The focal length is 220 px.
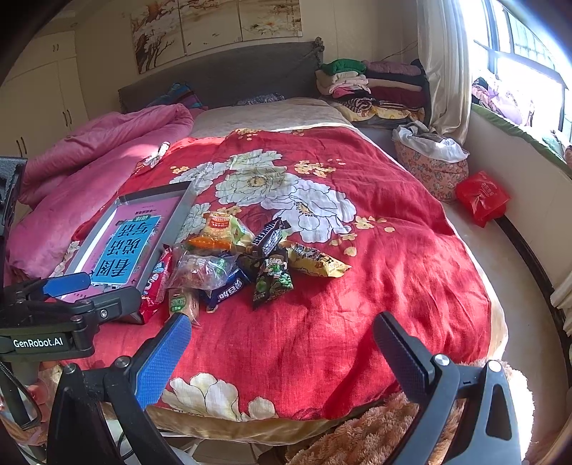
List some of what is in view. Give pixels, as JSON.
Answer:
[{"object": "dark blue packet", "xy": [227, 291]}]

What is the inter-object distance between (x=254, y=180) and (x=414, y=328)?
1.260 ft

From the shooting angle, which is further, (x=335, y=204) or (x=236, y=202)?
(x=236, y=202)

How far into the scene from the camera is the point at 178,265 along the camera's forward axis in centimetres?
23.9

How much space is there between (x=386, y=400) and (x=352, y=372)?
0.05 metres

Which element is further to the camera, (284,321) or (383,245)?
(383,245)

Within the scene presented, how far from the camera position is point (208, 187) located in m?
0.44

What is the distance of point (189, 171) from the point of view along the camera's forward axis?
526 mm

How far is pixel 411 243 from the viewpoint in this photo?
0.27 metres

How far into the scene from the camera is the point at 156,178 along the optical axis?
1.694ft

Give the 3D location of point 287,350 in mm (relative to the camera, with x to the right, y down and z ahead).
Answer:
(4, 94, 191)

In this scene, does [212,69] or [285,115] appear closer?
[285,115]

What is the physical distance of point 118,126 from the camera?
648mm

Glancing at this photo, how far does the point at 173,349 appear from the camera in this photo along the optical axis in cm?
8.7

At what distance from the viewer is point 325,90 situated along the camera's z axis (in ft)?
4.77

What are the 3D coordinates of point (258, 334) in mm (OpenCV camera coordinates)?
(-25, 83, 207)

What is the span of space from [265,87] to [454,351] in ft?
7.24

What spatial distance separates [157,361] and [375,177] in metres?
0.43
